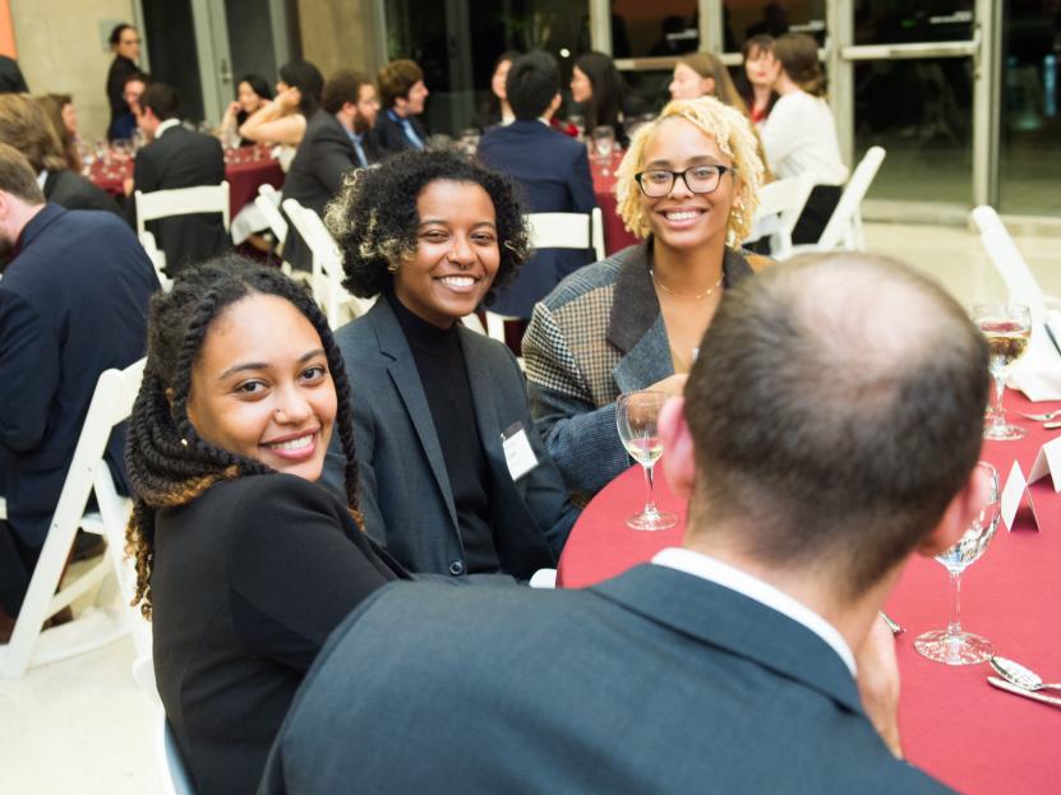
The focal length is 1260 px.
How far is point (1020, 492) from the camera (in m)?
1.896
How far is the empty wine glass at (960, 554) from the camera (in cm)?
153.9
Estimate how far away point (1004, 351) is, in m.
2.373
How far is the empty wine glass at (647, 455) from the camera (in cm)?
208.0
